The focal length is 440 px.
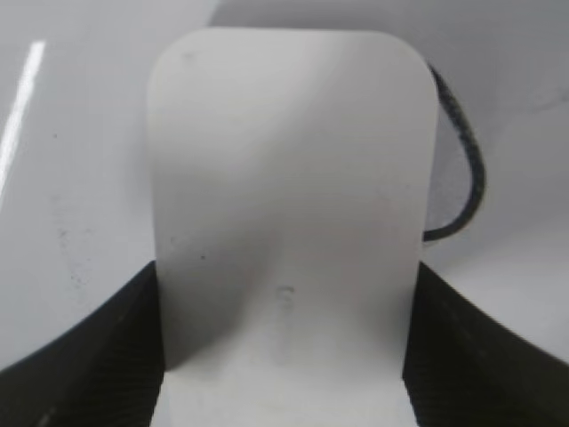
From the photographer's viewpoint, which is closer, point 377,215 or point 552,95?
point 377,215

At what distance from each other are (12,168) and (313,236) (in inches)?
4.60

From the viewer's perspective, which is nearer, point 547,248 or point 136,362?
point 136,362

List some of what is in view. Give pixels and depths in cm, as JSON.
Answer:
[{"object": "curved black marker stroke", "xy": [478, 172], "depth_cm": 13.2}, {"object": "eraser", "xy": [284, 178], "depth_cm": 9.4}]

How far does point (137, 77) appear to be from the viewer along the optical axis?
0.444ft

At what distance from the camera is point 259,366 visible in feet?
0.35

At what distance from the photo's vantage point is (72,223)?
0.516 ft

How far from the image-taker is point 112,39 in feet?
0.43

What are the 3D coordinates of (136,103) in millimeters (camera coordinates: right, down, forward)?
(-47, -30, 138)

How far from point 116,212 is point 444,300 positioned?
112mm

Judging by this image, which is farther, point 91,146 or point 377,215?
point 91,146

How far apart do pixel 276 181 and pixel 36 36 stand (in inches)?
3.81

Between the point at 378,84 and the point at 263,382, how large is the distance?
7.5 cm

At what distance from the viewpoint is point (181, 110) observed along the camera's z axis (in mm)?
92

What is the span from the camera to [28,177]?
0.15 m

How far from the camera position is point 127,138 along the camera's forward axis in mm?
143

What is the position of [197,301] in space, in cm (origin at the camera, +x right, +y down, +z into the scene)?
(-2.1, 2.4, 10.2)

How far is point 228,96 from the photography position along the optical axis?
91 mm
